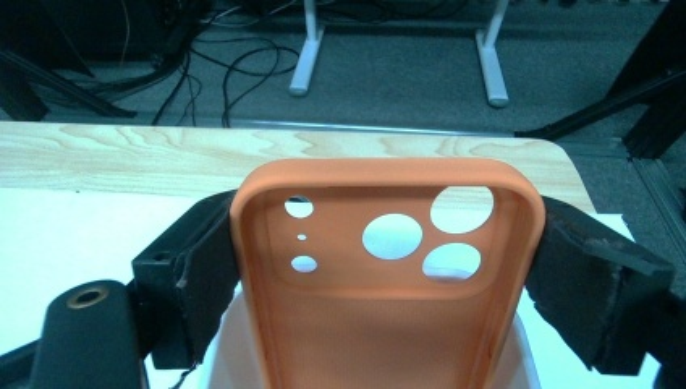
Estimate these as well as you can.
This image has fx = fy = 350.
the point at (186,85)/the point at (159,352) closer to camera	the point at (159,352)
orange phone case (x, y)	(389,324)
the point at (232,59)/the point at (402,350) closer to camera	the point at (402,350)
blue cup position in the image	not visible
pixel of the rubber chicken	no rubber chicken in view
